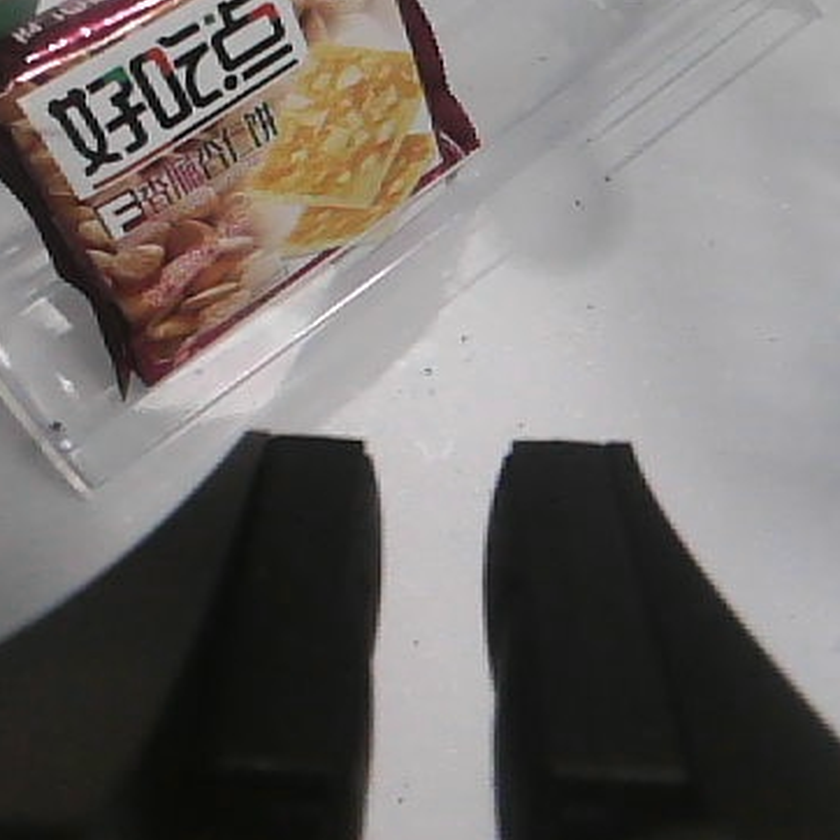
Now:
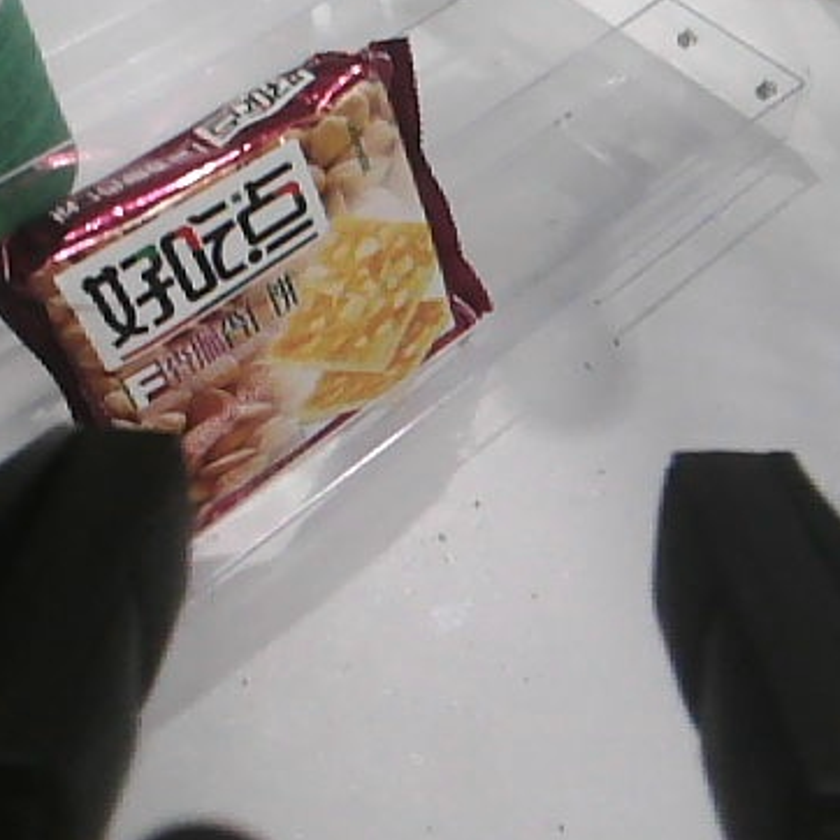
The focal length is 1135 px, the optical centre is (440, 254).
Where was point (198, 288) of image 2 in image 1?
[171, 115]
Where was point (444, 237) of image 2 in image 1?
[430, 69]
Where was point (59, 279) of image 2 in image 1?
[23, 102]
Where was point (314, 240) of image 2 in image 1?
[293, 67]
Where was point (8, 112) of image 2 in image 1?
out of view
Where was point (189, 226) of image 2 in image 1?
[159, 48]
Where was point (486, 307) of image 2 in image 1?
[473, 144]
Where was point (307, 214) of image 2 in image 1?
[285, 39]
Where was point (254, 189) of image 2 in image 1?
[227, 10]
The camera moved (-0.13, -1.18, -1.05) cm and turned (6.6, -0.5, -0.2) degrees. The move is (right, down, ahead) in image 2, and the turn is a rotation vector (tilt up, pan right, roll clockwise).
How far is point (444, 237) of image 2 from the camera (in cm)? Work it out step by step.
In image 1: (430, 69)
Lens distortion: small
Without the rotation = (430, 69) rotated by (-6.6, 0.5, 0.2) degrees = (440, 201)
Shift in y = 201 - 237 = -36 px
Pixels from centre = 201 - 254 = -53 px
Depth = (focal length * move down - pixels from centre * move ahead) / shift = (1135 * (-1.18) - (-53) * (-1.05)) / (-36) = (-1339.3 - 55.65) / (-36) = -1394.95 / (-36) = 38.7 cm
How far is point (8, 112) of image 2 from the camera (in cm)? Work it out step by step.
In image 1: out of view, so can't triangulate
Estimated depth ~ 31.5 cm
